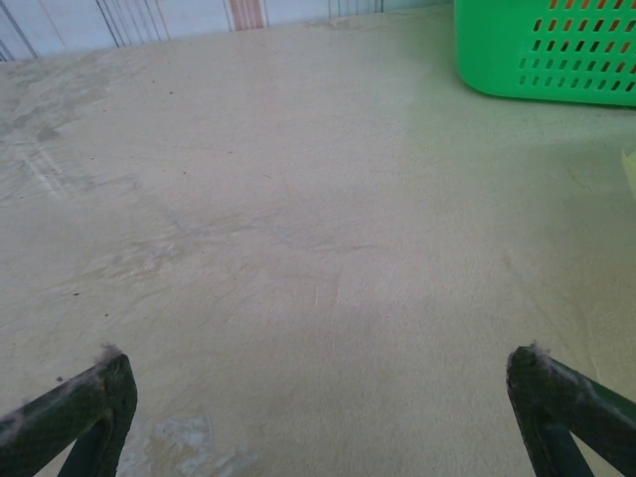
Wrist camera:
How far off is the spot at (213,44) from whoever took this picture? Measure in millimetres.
362 millimetres.
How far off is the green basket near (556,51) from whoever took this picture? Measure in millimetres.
225 millimetres.
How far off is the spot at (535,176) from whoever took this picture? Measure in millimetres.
216 millimetres.
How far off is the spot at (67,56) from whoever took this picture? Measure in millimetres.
370 millimetres.
